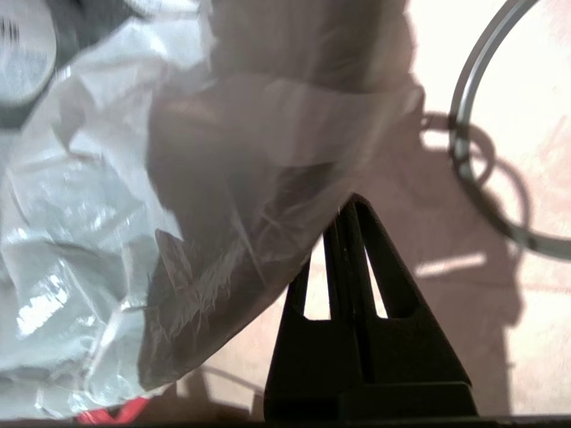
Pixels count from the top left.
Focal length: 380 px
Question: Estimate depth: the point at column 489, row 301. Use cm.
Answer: 37.9 centimetres

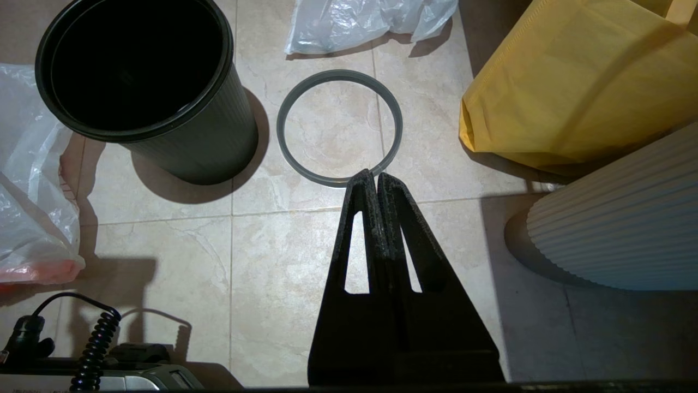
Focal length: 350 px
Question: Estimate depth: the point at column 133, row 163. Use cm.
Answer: 70.4 centimetres

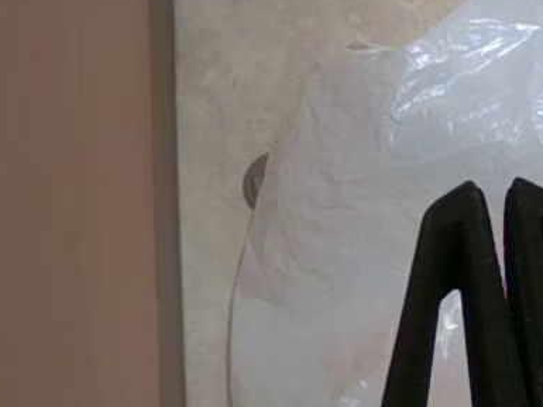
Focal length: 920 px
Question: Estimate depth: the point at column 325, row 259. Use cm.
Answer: 57.7 centimetres

